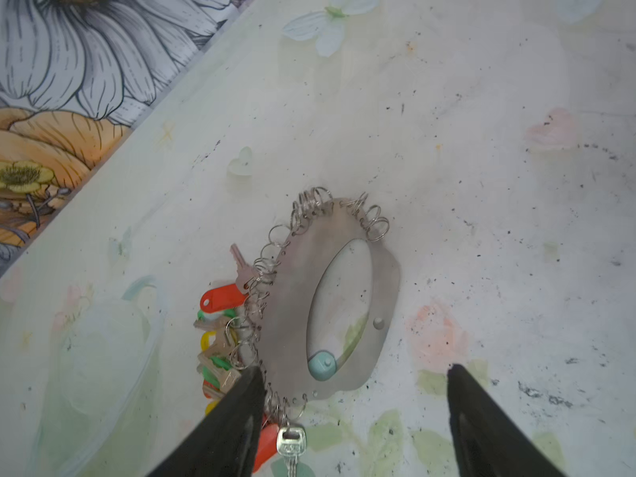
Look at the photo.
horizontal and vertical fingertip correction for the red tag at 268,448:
left: 0.075 m and down: 0.176 m
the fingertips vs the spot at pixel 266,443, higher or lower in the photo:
higher
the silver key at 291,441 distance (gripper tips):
0.188 m
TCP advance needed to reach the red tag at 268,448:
0.068 m
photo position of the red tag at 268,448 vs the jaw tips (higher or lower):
lower
